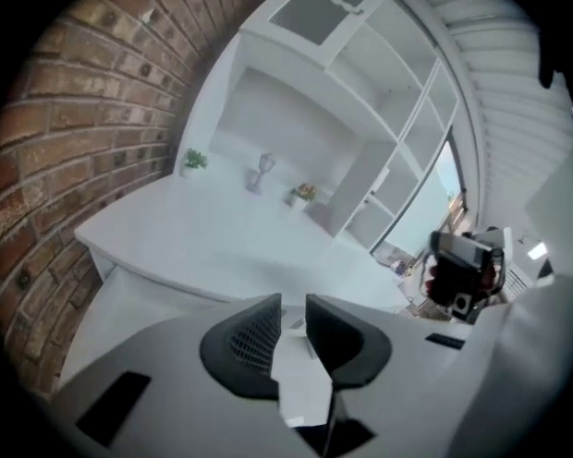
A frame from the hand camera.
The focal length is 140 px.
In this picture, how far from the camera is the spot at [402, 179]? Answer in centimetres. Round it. 63 cm or so.
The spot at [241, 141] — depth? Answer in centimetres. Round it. About 68 cm from the camera.
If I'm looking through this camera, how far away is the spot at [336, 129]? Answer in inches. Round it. Roughly 26 in from the viewpoint.
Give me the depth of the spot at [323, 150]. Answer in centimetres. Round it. The depth is 72 cm.
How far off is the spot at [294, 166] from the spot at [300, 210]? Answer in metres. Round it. approx 0.27 m
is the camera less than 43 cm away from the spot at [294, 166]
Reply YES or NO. NO
